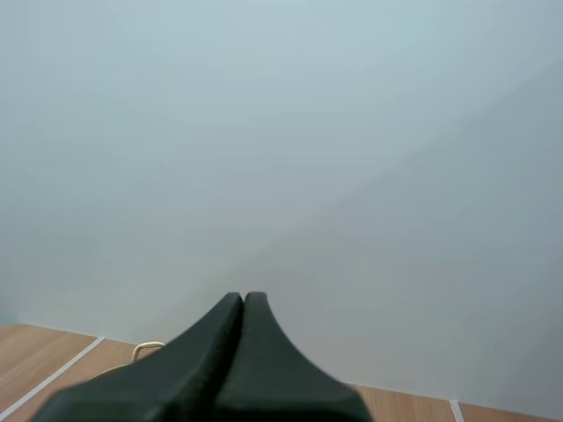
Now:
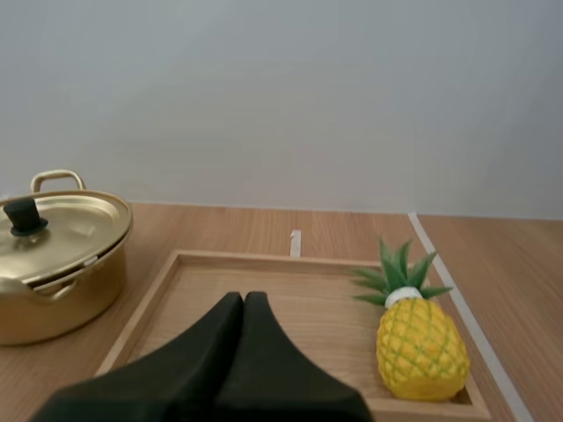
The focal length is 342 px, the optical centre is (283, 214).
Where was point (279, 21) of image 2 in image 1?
[338, 240]
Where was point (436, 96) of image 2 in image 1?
[469, 304]
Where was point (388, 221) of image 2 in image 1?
[429, 408]
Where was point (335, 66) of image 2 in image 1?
[381, 274]
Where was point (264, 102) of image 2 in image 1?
[322, 294]
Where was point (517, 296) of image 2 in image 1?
out of view
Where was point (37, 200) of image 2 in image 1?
hidden
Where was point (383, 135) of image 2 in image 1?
[423, 330]
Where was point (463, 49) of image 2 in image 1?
[490, 272]
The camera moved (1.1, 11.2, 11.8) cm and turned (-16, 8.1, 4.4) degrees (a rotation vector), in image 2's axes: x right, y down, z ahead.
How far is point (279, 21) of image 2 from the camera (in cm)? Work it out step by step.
Match in image 1: (338, 240)
Lens distortion: small
With the camera's turn undone = (338, 240) rotated by (16, -8.1, -4.4) degrees = (288, 141)
Shift in y = 141 - 21 = 120 px
Pixels from centre = 141 - 214 = -73 px
Depth = (focal length * move down - pixels from centre * move ahead) / shift = (342 * 11.2 - (-73) * 11.8) / 120 = (3830.4 - (-861.4)) / 120 = 4691.8 / 120 = 39.1 cm
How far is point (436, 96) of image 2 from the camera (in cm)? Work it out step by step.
Match in image 1: (469, 304)
Lens distortion: small
With the camera's turn undone = (469, 304) rotated by (16, -8.1, -4.4) degrees = (409, 193)
Shift in y = 193 - 96 = 97 px
Pixels from centre = 193 - 214 = -21 px
Depth = (focal length * move down - pixels from centre * move ahead) / shift = (342 * 11.2 - (-21) * 11.8) / 97 = (3830.4 - (-247.8)) / 97 = 4078.2 / 97 = 42.0 cm
